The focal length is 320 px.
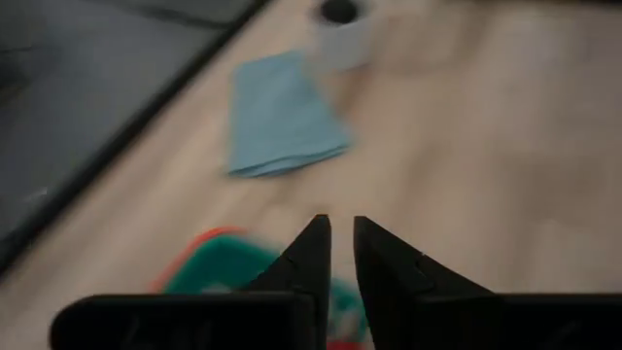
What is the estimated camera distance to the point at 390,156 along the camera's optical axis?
40.5cm

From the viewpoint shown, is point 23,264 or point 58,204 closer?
point 23,264

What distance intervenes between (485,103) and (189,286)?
43.0 centimetres

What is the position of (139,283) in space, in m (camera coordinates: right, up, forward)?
(-0.195, -0.118, 0.350)

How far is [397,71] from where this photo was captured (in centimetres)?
48.9

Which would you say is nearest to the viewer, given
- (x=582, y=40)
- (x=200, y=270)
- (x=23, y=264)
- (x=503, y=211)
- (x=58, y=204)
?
(x=200, y=270)

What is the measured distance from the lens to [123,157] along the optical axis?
456mm

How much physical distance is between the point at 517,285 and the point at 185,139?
450 mm

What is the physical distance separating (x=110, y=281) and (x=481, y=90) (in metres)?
0.54

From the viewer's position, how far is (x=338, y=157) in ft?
1.35

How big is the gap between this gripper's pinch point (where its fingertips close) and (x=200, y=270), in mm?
199

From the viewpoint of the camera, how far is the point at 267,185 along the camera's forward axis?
1.318 feet

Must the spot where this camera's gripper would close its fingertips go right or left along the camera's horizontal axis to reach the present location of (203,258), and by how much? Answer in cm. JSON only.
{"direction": "left", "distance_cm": 10.3}

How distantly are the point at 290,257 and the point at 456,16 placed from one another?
2.032ft

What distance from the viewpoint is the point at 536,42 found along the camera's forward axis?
19.27 inches

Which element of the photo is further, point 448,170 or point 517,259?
point 448,170

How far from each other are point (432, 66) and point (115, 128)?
496 millimetres

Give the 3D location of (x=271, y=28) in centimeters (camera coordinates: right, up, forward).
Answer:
(-7.9, 28.2, 59.2)

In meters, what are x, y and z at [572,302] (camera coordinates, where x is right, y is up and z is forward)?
(0.029, -0.014, 0.035)

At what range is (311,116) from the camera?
446 mm

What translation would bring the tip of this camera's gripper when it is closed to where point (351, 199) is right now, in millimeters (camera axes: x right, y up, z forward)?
(35, -7, 267)

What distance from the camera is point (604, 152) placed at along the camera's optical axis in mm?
373

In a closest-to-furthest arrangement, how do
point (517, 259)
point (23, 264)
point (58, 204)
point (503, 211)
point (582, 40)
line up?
1. point (517, 259)
2. point (503, 211)
3. point (23, 264)
4. point (58, 204)
5. point (582, 40)

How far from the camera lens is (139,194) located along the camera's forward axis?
416mm

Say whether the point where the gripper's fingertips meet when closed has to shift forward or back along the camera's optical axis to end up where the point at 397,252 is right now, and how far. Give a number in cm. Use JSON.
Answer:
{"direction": "back", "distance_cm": 3.3}

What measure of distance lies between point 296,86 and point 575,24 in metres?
0.46
